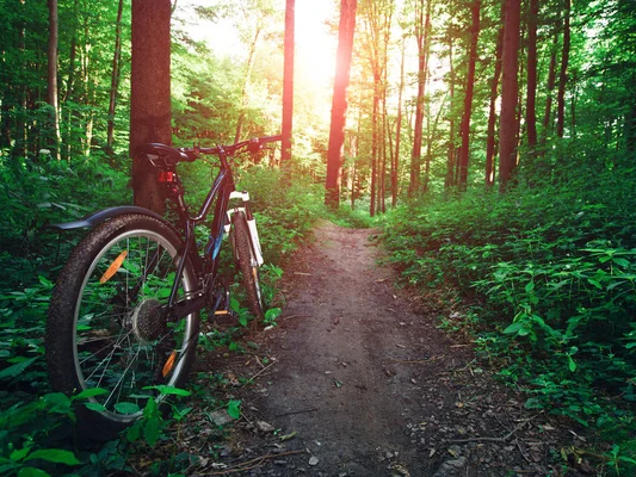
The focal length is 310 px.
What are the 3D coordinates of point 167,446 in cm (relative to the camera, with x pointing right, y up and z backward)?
(-84, -117, -182)

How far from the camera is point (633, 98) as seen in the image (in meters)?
10.3

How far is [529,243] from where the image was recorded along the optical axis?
11.8 ft

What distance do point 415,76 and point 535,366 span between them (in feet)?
50.0

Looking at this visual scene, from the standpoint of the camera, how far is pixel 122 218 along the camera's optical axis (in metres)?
1.80

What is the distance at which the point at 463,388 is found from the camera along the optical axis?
2.48 meters

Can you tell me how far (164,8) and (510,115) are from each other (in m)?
7.71

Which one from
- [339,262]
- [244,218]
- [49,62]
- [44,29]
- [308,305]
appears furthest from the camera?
[44,29]

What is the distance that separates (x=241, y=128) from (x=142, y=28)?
73.7ft

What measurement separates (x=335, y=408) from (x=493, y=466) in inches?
40.9

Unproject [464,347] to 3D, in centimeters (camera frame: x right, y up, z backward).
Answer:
(146, -108, -304)

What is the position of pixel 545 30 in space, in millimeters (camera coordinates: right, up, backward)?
(9418, 8589, -12469)

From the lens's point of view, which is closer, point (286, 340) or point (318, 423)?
point (318, 423)

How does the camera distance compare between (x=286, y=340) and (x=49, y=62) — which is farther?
(x=49, y=62)

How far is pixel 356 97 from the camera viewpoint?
19.6m

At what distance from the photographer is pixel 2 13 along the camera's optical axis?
987 centimetres

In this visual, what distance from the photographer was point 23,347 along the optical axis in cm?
173

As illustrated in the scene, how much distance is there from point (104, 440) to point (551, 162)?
353 inches

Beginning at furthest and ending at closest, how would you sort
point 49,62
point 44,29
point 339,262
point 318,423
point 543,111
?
point 543,111, point 44,29, point 49,62, point 339,262, point 318,423

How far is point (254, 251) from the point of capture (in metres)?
3.53

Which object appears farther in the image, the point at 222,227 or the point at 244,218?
the point at 244,218

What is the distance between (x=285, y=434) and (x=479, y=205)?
17.3ft

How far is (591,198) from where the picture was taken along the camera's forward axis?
403 cm
